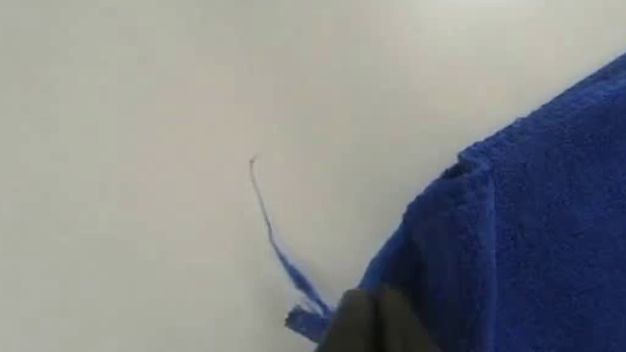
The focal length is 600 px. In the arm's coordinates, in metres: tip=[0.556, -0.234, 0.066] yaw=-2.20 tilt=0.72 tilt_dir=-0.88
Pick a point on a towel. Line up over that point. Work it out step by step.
Towel: pixel (613, 262)
Spot straight below the gripper: (344, 344)
Error right in the image ≈ 0.071 m
Error up in the image ≈ 0.022 m
Image right, in the arm's axes = (cos(yaw), sin(yaw)) = (cos(-2.20), sin(-2.20)) = (-0.589, -0.808)
Image up, in the arm's axes = (-sin(yaw), cos(yaw)) = (0.808, -0.589)
Move = error right · image right + error up · image up = 0.071 · (-0.589, -0.808) + 0.022 · (0.808, -0.589) = (-0.024, -0.070) m
New position = tip + move = (0.556, -0.234) + (-0.024, -0.070) = (0.532, -0.304) m
Distance to move = √((-0.024)² + (-0.070)²) = 0.074 m
Lined up already (within 0.02 m)? 0.074 ≥ 0.02, so no
